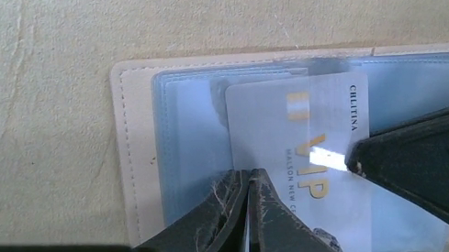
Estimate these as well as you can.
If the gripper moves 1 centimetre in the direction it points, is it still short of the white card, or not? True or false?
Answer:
true
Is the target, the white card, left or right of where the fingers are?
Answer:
right
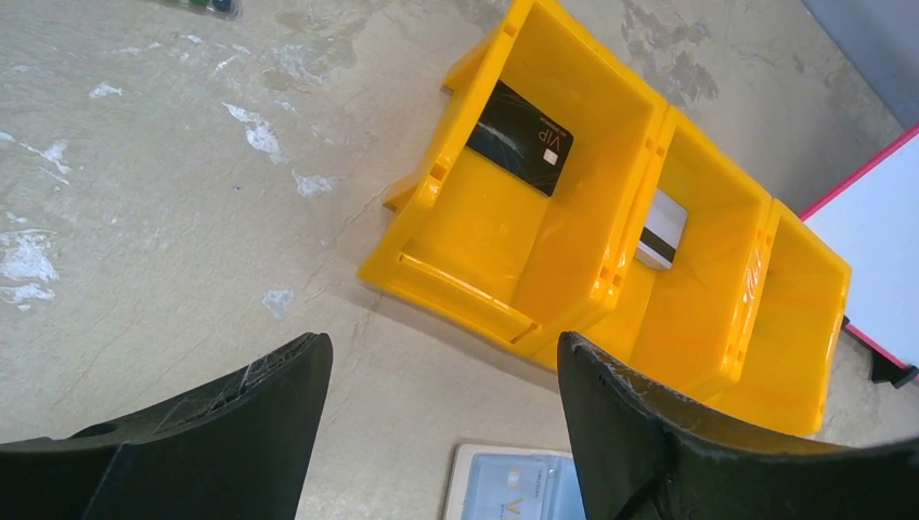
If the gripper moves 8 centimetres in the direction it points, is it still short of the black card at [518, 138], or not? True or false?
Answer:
true
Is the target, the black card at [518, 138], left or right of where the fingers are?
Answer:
right
